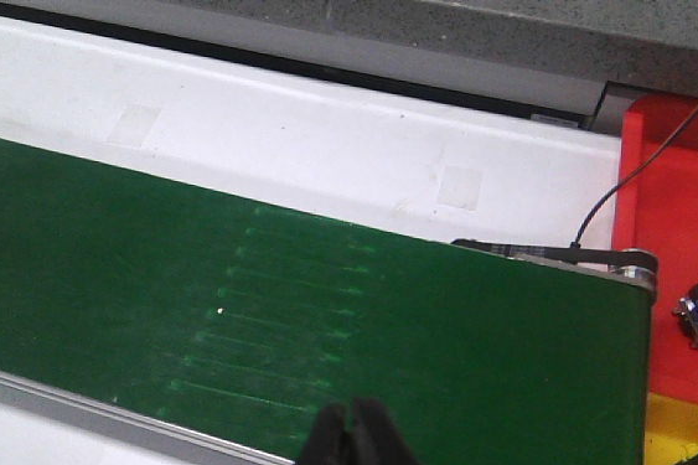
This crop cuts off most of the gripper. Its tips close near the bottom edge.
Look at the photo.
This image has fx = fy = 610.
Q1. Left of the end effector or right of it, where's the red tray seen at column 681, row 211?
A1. right

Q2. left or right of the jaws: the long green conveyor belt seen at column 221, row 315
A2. left

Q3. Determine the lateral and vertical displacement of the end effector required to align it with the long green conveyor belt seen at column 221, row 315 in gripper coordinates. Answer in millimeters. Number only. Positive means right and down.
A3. (-71, 63)

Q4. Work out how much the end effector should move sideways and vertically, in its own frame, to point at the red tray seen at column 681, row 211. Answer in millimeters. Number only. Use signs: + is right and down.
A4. (242, 36)

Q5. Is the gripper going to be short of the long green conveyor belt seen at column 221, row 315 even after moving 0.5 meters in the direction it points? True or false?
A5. False.

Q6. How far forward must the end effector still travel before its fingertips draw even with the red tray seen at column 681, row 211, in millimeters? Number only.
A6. 334

